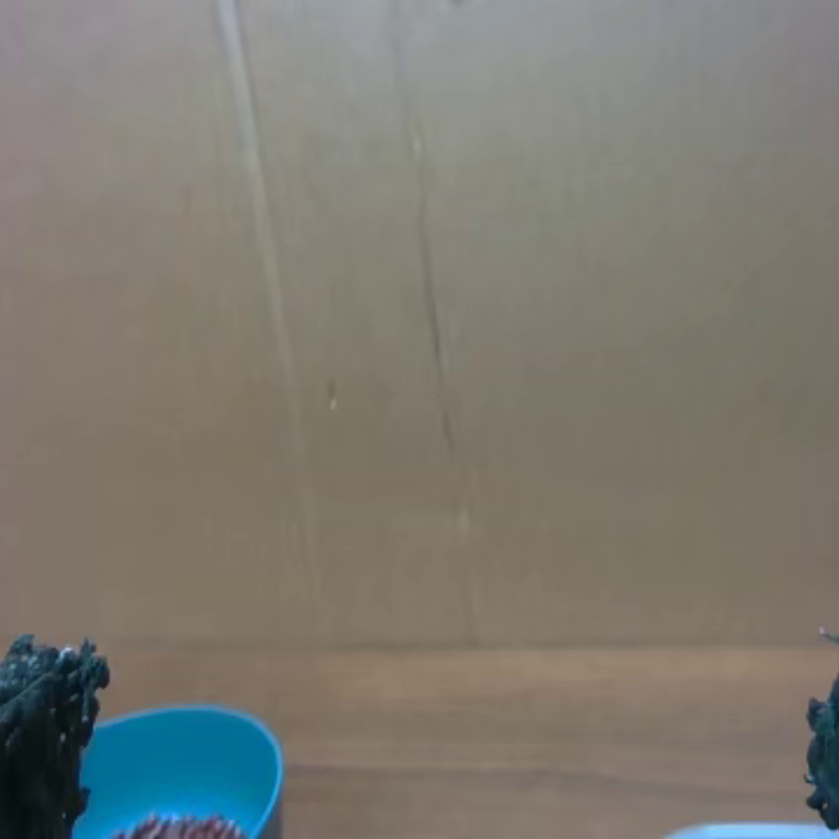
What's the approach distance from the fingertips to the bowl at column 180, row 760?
About 225 millimeters, forward only.

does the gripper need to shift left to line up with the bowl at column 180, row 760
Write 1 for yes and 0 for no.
1

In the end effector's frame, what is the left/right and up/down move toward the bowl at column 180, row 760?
You'd move 159 millimeters left and 273 millimeters down.

